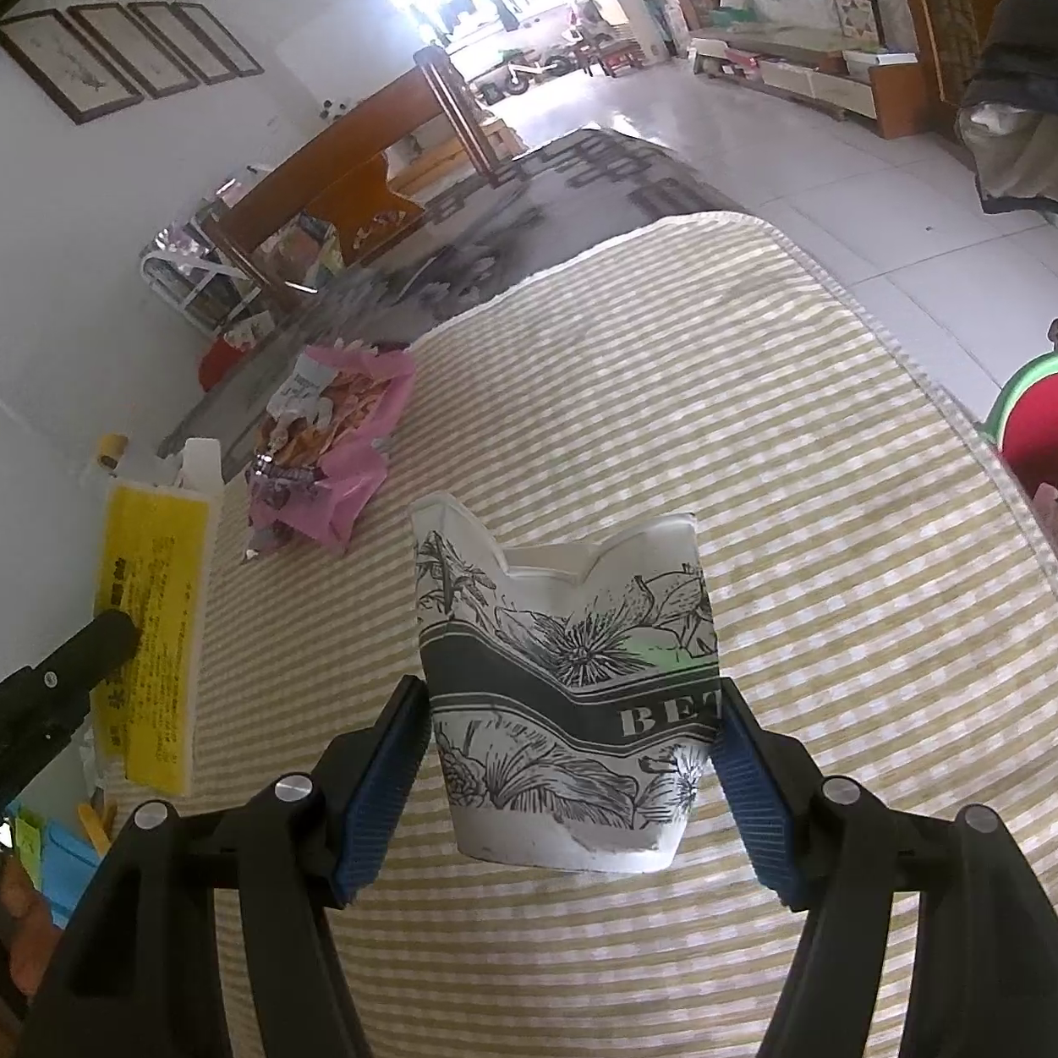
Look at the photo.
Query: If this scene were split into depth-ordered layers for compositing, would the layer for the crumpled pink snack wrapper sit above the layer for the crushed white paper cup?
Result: no
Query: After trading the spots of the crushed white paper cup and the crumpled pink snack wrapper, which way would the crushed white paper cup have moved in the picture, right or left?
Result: left
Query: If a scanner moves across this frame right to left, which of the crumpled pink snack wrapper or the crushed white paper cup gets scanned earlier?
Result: the crushed white paper cup
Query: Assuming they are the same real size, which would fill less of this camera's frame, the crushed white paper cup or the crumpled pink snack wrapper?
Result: the crumpled pink snack wrapper
